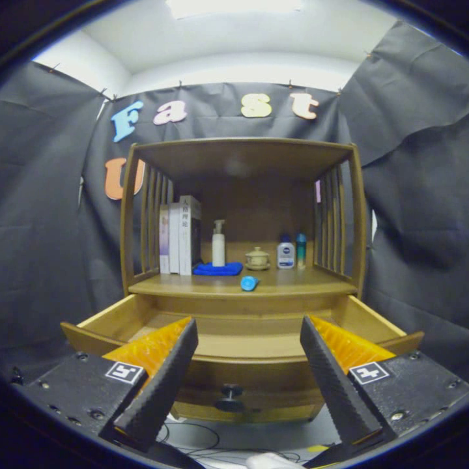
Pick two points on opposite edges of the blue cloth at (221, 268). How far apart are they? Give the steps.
True size ≈ 15.1 cm
Edges: (193, 270), (241, 268)
Size in the image = √((241 − 193)² + (270 − 268)²) = 48 px
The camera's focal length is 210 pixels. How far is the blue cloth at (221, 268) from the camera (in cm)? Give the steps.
Distance from the camera = focal length × true size / size in the image = 210 × 15.1 / 48 = 66.1 cm
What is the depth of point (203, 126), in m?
1.12
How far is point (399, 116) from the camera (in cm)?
61.2
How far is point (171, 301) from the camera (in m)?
0.53
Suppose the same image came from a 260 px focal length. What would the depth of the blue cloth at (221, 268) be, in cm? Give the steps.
Distance from the camera = focal length × true size / size in the image = 260 × 15.1 / 48 = 81.8 cm
